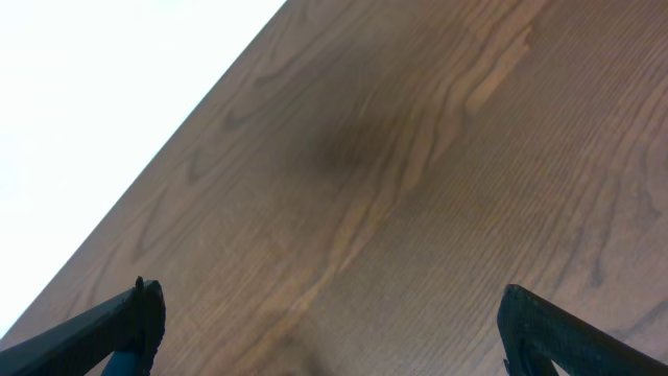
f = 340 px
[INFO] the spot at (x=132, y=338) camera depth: 81 mm.
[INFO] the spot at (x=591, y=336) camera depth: 66 mm.
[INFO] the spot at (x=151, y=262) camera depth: 467 mm.
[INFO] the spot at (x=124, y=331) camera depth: 78 mm.
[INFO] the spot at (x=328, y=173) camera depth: 411 mm.
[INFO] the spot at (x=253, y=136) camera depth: 471 mm.
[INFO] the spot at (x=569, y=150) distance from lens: 323 mm.
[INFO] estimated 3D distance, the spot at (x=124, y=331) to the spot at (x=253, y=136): 411 mm.
